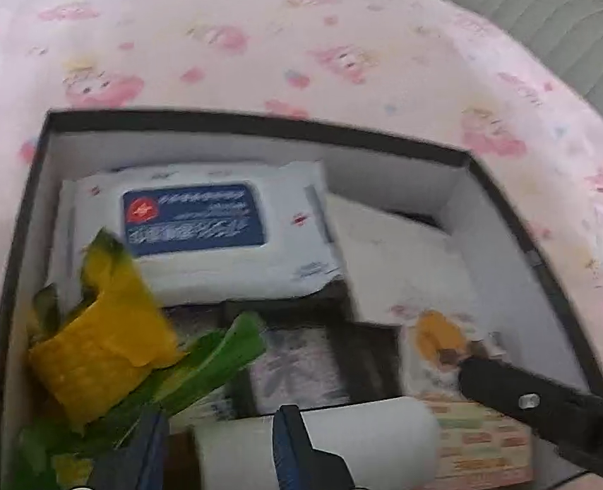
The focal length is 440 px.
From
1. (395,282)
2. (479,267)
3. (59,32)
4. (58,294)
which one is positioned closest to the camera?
(58,294)

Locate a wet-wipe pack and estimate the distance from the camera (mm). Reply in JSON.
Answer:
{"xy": [213, 231], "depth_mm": 222}

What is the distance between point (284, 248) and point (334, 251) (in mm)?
28

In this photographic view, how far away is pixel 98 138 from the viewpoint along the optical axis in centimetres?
22.4

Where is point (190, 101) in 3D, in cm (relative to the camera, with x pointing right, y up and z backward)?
(-10.1, 14.0, -39.3)

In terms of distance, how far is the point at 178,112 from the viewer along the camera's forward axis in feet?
0.767

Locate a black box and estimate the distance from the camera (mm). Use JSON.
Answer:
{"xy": [22, 242], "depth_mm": 149}

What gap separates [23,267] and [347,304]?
0.156 metres

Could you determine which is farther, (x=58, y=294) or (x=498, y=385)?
(x=58, y=294)

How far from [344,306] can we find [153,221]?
0.357 ft

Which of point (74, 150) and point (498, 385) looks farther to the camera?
point (74, 150)

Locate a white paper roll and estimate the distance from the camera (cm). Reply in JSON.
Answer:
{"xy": [354, 447], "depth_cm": 14.8}

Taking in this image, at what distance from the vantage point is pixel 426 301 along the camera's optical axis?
25.9 centimetres

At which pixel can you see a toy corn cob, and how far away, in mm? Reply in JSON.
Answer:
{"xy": [107, 341], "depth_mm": 148}

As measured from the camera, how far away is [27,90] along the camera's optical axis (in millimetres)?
330

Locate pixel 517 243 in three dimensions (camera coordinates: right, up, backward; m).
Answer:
(0.152, 0.005, -0.278)

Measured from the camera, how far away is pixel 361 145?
0.287m

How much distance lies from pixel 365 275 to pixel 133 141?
152mm

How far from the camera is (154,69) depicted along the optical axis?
412mm

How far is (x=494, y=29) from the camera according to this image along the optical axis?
0.702 meters

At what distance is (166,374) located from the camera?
0.158 meters

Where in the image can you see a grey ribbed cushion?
[594,23]
